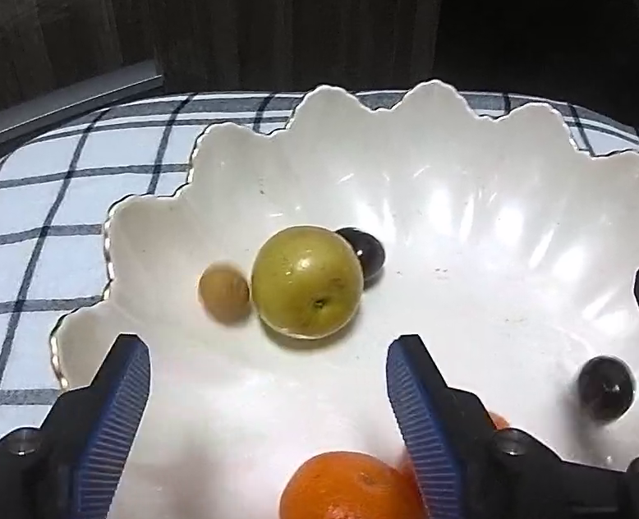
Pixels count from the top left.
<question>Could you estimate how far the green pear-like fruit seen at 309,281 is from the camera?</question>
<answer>The depth of the green pear-like fruit seen at 309,281 is 20.1 centimeters.</answer>
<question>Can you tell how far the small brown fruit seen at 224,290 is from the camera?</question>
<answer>The camera sees the small brown fruit seen at 224,290 at a depth of 21.8 centimeters.</answer>
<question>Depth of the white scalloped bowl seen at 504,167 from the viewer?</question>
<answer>The white scalloped bowl seen at 504,167 has a depth from the camera of 26.0 centimeters.</answer>
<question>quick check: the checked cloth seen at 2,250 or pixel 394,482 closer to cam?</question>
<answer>Between the checked cloth seen at 2,250 and pixel 394,482, the lens is nearest to pixel 394,482.</answer>
